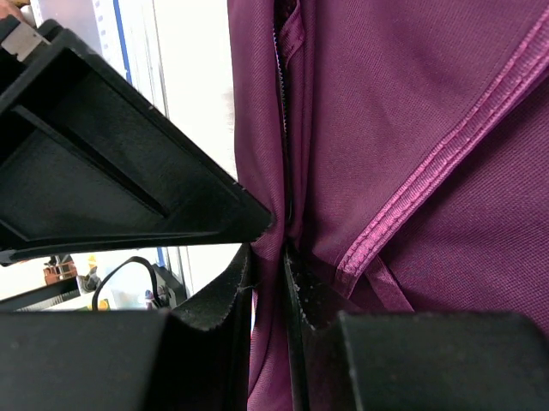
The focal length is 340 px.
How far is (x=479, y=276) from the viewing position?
0.089 m

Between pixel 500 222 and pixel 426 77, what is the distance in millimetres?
41

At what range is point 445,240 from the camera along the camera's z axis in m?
0.093

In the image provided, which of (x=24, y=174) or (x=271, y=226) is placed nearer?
(x=24, y=174)

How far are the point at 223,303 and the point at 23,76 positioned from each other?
76 millimetres

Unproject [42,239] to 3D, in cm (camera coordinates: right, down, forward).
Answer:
(-7.0, 1.0, 10.0)

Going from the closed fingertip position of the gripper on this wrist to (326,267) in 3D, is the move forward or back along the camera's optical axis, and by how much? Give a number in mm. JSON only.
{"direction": "back", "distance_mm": 21}

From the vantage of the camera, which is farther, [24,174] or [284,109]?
[284,109]

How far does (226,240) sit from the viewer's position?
0.111 meters

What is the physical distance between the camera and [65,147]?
9.4cm

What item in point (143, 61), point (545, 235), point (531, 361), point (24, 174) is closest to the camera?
point (531, 361)

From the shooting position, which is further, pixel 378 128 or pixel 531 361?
pixel 378 128

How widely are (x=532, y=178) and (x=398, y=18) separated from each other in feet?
0.174

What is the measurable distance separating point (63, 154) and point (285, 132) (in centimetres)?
7.2

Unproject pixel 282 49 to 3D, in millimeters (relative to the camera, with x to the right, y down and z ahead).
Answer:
(4, -57, 120)

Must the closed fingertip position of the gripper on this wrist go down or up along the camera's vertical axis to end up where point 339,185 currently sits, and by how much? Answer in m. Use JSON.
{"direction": "up", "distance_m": 0.028}

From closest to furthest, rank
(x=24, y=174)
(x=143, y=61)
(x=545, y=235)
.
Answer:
(x=545, y=235), (x=24, y=174), (x=143, y=61)

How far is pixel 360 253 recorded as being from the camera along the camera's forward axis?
108 millimetres

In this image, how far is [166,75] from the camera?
8.53 inches

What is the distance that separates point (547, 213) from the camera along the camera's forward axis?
0.073 m

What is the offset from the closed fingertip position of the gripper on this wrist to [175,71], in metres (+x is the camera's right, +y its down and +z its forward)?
(-0.058, -0.104, 0.056)

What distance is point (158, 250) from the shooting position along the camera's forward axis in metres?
0.327

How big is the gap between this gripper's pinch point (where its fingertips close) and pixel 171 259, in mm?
183

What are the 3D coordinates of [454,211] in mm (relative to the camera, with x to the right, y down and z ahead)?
(48, 1, 88)

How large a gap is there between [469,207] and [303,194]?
0.198 ft

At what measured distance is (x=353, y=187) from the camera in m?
0.115

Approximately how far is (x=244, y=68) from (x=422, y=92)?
0.201ft
